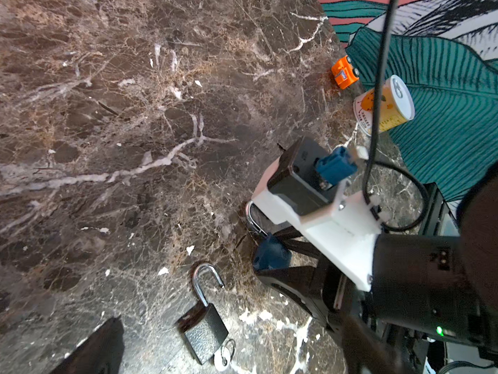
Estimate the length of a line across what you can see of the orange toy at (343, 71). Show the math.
True span ≈ 4.2 cm
Edge pixels: (337, 61), (351, 83)
Apparent span = √((351 - 337)² + (83 - 61)²) = 26 px
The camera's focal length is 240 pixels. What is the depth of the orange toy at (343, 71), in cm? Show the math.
Distance from the camera = focal length · true span / apparent span = 240 · 4.2 / 26 = 38.8 cm
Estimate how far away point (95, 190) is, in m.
0.18
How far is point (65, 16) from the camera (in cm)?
20.1
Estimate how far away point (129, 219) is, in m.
0.19
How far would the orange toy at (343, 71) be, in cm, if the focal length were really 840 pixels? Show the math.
Distance from the camera = focal length · true span / apparent span = 840 · 4.2 / 26 = 135.7 cm
